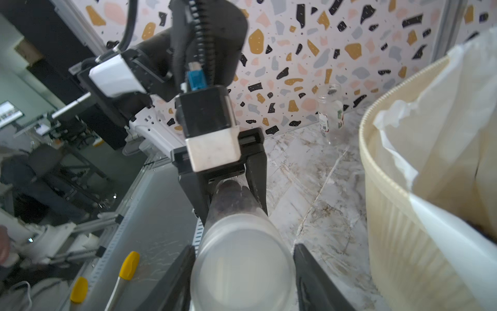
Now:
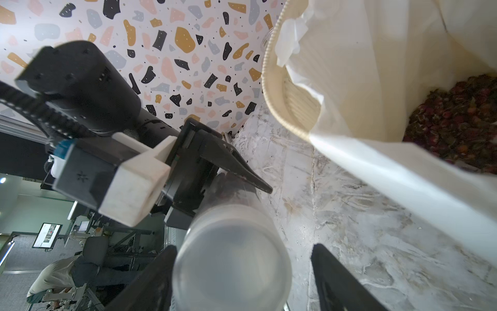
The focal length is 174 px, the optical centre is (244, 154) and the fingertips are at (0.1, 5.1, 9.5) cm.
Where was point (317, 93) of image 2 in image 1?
[410, 167]
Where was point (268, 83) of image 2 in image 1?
[364, 133]
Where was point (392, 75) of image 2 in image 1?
[426, 183]
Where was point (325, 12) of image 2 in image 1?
[421, 111]
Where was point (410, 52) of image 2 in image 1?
[444, 175]
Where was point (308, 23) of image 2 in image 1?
[411, 112]
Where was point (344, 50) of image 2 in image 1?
[412, 144]
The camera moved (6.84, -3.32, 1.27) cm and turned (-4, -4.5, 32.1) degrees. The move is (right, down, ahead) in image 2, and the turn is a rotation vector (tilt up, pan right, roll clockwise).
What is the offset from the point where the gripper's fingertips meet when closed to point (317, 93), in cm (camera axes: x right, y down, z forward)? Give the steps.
Same point in image 1: (410, 167)
Lens distortion: small
Corrected for the turn = (410, 167) rotated by (4, 4.5, -32.1) degrees = (416, 53)
Parallax in x = 416 - 317 = 99 px
Pixels from centre = 416 - 244 = 172 px
Depth = (focal length × move right - pixels from centre × move ahead) / parallax = (174 × 6.84 - 172 × 1.27) / 99 = (1190.16 - 218.44) / 99 = 971.72 / 99 = 9.8 cm
Right of the camera ≈ 4.1 cm
Down from the camera ≈ -3.2 cm
Offset = (right, down, depth) - fingertips = (4.1, -3.2, 9.8) - (0.1, 5.1, 9.5) = (4.0, -8.3, 0.3) cm
Would closing now pinch that exact spot? no
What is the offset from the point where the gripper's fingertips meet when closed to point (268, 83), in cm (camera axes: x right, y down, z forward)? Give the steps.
Same point in image 1: (364, 133)
Lens distortion: small
Corrected for the turn = (364, 133) rotated by (4, 4.5, -32.1) degrees = (352, 50)
Parallax in x = 352 - 268 = 84 px
Pixels from centre = 352 - 244 = 108 px
Depth = (focal length × move right - pixels from centre × move ahead) / parallax = (174 × 6.84 - 108 × 1.27) / 84 = (1190.16 - 137.16) / 84 = 1053 / 84 = 12.5 cm
Right of the camera ≈ 1.7 cm
Down from the camera ≈ -4.7 cm
Offset = (right, down, depth) - fingertips = (1.7, -4.7, 12.5) - (0.1, 5.1, 9.5) = (1.6, -9.8, 3.0) cm
Would closing now pinch that exact spot? no
